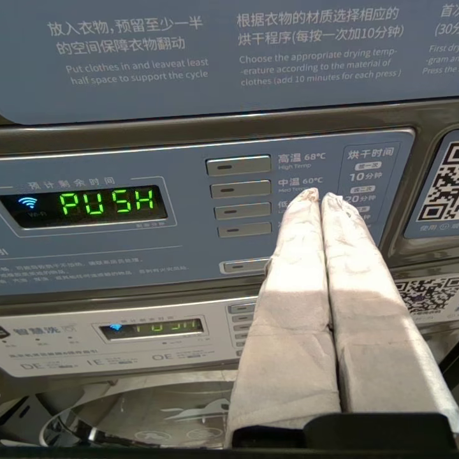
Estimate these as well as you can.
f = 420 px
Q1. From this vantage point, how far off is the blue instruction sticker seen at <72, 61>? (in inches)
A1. roughly 5.5 in

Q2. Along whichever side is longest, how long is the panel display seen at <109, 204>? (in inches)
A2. roughly 2.7 in

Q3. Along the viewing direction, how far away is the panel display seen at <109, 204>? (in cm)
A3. roughly 19.4 cm

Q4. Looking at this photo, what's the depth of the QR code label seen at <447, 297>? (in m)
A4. roughly 0.342 m

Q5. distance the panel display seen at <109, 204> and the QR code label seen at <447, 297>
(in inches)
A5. roughly 10.5 in

